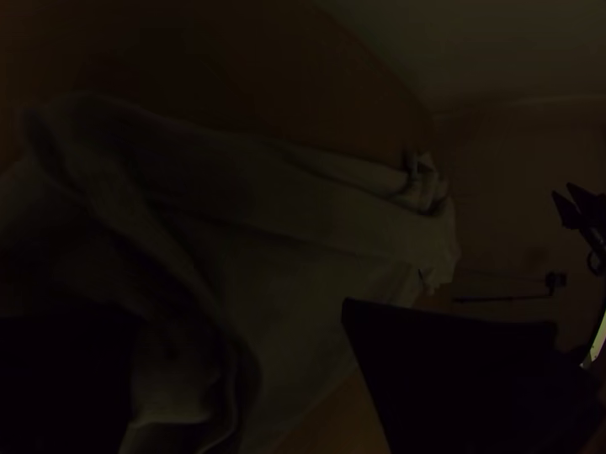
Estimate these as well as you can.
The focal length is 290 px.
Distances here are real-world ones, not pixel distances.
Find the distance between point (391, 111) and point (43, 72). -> 41.9 centimeters
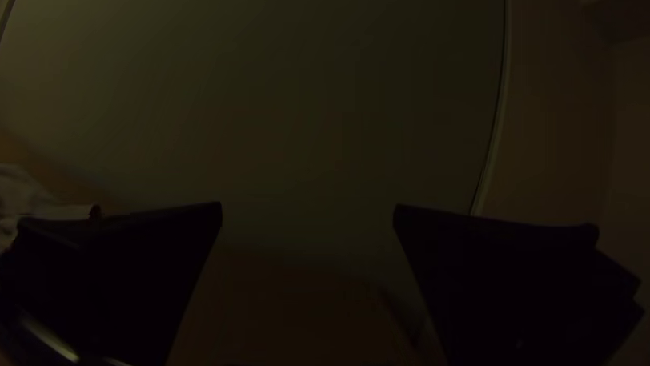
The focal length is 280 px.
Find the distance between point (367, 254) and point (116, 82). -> 74.5 centimeters
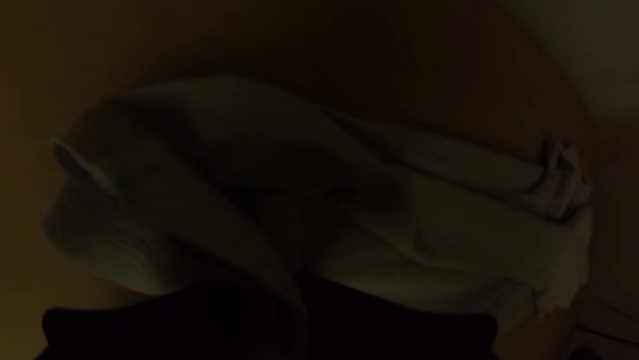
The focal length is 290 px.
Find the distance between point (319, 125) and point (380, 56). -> 9.5 centimeters
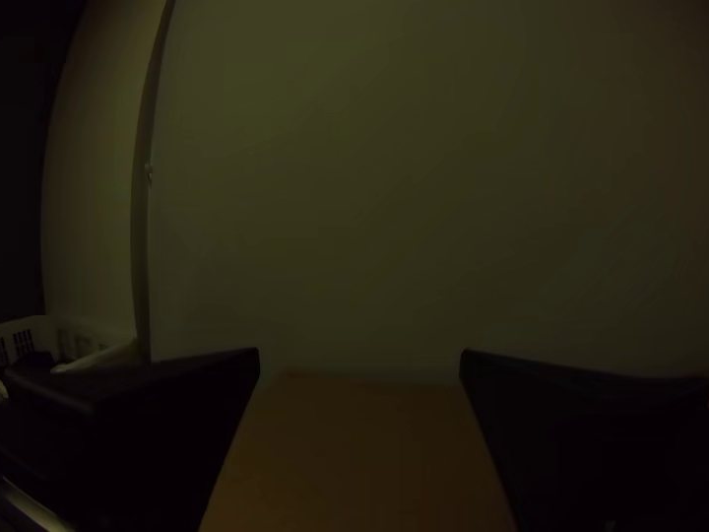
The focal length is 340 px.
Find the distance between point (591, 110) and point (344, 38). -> 49.6 centimeters
